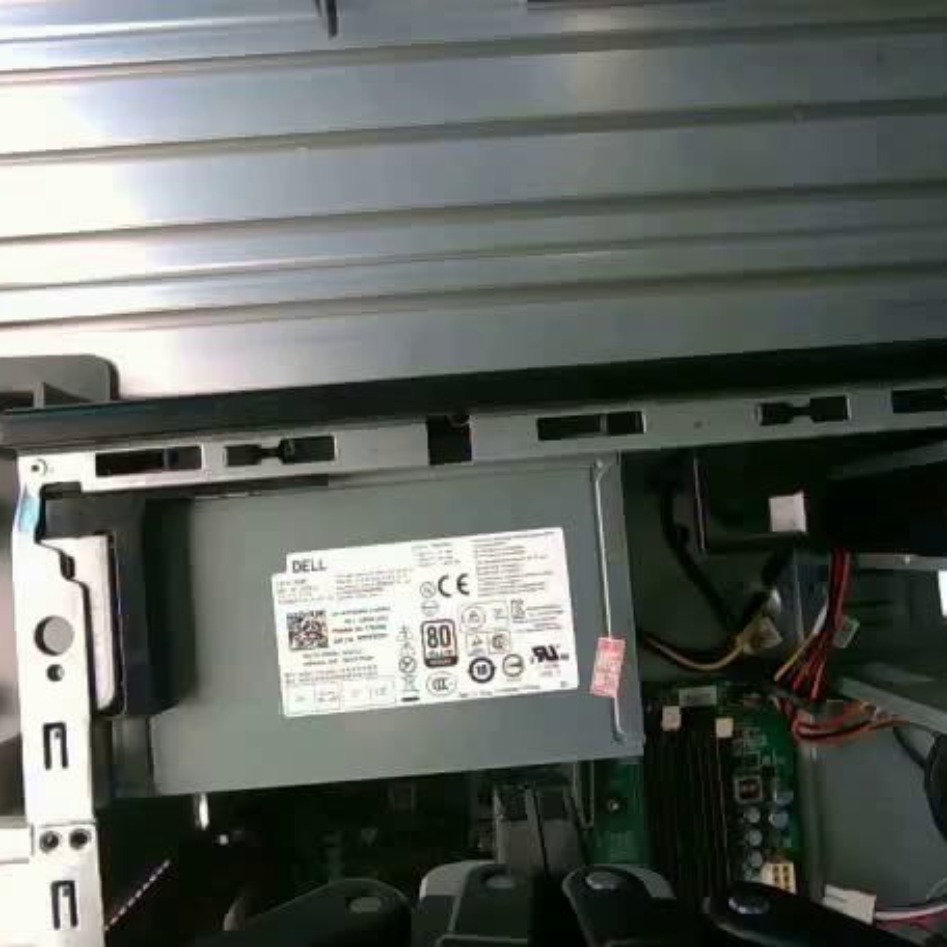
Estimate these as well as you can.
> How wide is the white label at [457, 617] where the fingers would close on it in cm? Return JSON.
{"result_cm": 4.2}
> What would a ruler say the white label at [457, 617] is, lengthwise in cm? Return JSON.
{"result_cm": 7.6}
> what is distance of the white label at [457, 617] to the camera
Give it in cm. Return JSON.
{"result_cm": 21.6}
